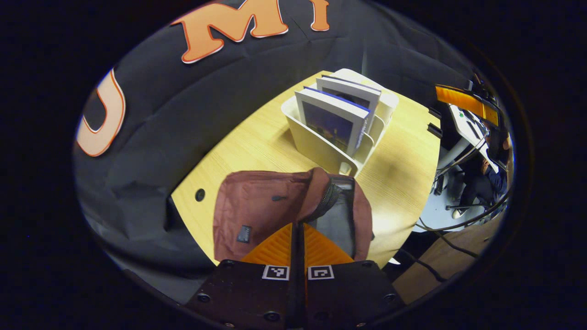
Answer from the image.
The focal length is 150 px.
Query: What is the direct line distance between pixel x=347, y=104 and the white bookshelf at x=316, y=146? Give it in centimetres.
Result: They're about 15.3 centimetres apart.
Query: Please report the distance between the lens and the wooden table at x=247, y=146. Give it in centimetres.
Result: It's about 52.6 centimetres away.
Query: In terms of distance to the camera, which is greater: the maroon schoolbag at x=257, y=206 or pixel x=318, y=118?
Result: The maroon schoolbag at x=257, y=206 is the farther one.
